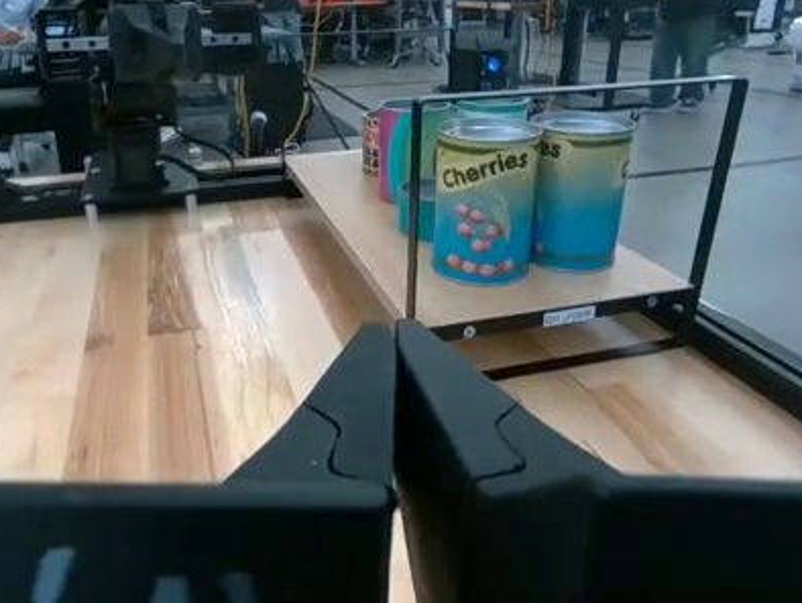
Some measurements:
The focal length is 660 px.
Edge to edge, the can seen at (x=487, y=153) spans 6.3 centimeters.
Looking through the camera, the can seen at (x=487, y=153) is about 41.0 centimeters away.
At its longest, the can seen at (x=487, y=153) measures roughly 11.0 centimeters.
